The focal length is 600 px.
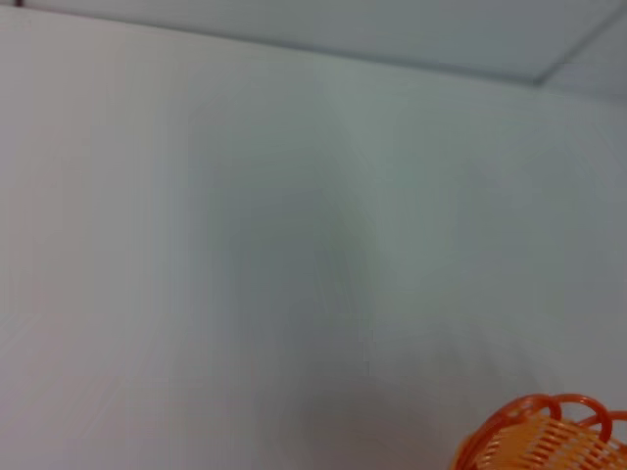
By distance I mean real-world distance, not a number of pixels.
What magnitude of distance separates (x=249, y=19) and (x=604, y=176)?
0.31 m

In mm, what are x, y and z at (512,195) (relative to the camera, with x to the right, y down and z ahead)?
(144, -30, 420)

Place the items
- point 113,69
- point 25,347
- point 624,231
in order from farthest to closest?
point 624,231
point 113,69
point 25,347

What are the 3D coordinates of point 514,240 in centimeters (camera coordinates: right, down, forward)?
(13.9, 0.2, 40.0)

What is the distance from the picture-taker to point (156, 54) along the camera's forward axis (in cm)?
35.9

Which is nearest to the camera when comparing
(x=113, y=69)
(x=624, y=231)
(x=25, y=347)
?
(x=25, y=347)

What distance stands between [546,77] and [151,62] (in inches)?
12.77

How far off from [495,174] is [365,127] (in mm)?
103

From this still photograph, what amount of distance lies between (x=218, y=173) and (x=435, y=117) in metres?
0.17

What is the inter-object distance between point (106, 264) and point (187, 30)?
168mm

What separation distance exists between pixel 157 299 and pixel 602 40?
1.298 ft

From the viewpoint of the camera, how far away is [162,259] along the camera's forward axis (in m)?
0.30

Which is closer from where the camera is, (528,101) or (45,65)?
(45,65)

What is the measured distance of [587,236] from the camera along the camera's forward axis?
0.44m

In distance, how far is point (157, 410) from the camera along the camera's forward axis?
0.27 metres

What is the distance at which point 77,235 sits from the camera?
29.0 centimetres

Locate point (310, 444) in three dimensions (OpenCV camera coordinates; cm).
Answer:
(0.1, 9.6, 27.8)

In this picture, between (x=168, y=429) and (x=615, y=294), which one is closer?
(x=168, y=429)

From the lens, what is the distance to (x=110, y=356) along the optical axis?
270mm

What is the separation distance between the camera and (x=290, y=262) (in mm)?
325

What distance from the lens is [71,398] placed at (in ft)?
0.84

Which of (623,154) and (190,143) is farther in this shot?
(623,154)

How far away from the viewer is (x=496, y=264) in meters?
0.38
